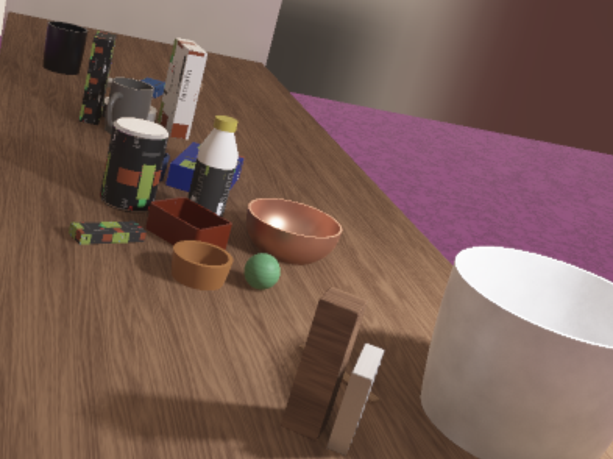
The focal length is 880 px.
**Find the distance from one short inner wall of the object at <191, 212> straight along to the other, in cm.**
9 cm

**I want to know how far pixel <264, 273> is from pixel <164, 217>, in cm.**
16 cm

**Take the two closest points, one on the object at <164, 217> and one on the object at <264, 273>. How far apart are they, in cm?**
7 cm

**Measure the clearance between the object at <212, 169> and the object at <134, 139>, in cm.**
4 cm

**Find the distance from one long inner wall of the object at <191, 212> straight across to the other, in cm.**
6 cm

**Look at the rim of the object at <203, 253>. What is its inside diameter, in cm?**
6 cm

